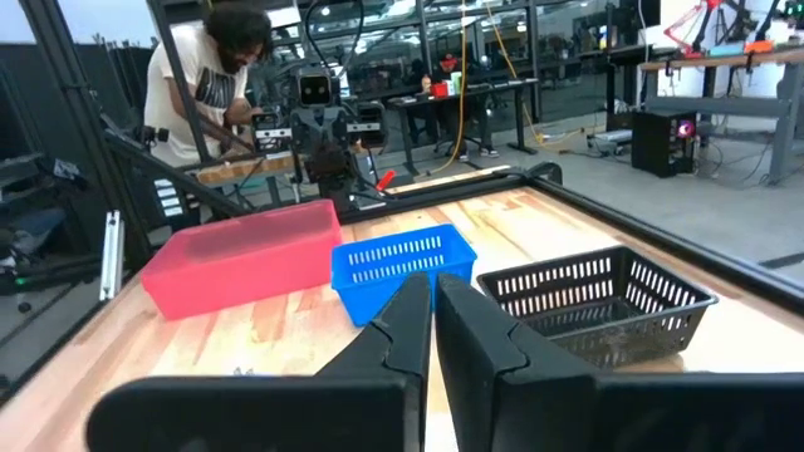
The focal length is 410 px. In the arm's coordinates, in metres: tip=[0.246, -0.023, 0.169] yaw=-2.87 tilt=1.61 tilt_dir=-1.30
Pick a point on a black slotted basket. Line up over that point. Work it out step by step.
Black slotted basket: at (607, 303)
Going straight down, the gripper lands: below the picture
Offset right in the picture: about 0.154 m
Offset up in the picture: about 0.253 m
Picture right, in the arm's axes = (cos(yaw), sin(yaw)) = (cos(-2.87), sin(-2.87)) = (-0.963, -0.268)
Picture up, in the arm's axes = (-sin(yaw), cos(yaw)) = (0.268, -0.963)
Move = offset right * picture right + offset up * picture up = 0.154 * (-0.963, -0.268) + 0.253 * (0.268, -0.963) = (-0.080, -0.285) m
Target = tip + move = (0.246, -0.023) + (-0.080, -0.285) = (0.166, -0.308) m
Length of the move = sqrt((-0.080)^2 + (-0.285)^2) = 0.296 m
Lined up already (within 0.02 m)? 0.296 >= 0.02, so no
